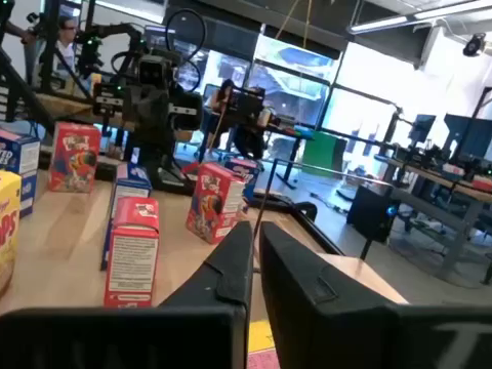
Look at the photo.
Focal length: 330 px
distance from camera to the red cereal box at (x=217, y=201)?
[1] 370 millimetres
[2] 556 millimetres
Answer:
2
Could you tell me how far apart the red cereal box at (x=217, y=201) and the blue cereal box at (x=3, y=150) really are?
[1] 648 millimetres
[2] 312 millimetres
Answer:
2
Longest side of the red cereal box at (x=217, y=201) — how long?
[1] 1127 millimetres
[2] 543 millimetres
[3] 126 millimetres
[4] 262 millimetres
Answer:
3
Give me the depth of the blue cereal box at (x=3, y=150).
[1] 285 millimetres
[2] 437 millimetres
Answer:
2
